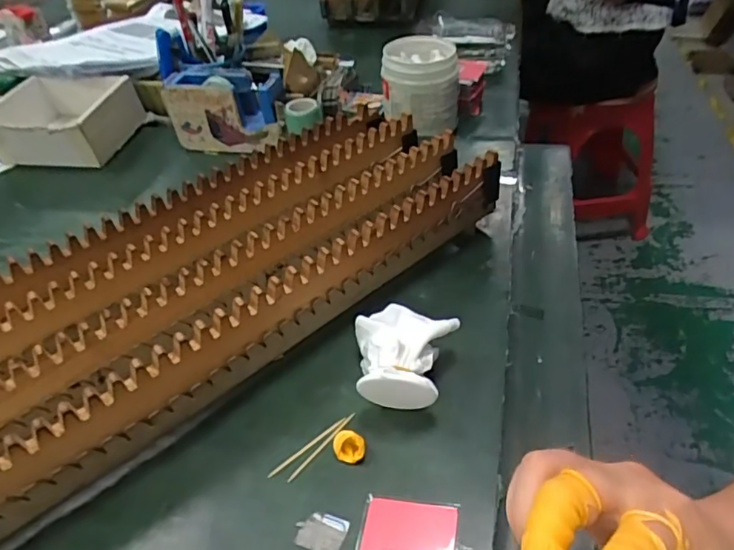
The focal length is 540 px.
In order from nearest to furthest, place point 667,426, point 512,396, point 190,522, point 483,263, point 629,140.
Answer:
point 190,522 < point 512,396 < point 483,263 < point 667,426 < point 629,140

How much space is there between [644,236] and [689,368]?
0.456 metres

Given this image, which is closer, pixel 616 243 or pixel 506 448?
pixel 506 448

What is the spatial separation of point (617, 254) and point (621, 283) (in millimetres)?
110

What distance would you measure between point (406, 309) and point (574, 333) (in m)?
0.144

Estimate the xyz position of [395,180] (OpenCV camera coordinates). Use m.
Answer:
(0.026, -0.085, 0.486)

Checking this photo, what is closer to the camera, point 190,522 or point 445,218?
point 190,522

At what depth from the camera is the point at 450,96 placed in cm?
66.6

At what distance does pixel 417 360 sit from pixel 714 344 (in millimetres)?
1229

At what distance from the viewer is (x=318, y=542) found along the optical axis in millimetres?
327

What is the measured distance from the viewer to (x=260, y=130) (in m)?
0.629

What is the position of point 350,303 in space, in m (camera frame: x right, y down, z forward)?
(-0.012, 0.022, 0.436)

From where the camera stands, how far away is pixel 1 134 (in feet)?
2.130

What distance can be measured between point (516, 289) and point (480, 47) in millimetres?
486

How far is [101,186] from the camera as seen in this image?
63.3 cm

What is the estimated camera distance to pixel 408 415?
0.381 metres

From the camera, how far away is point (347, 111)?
2.376 ft

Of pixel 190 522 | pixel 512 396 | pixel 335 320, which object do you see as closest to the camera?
pixel 190 522

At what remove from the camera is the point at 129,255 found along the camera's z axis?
1.397 feet

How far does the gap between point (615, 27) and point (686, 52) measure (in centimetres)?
147.7

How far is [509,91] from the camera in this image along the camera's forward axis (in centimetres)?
78.2

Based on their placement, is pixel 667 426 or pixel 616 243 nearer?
pixel 667 426

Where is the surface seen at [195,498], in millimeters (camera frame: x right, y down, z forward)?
(-106, 140, 353)
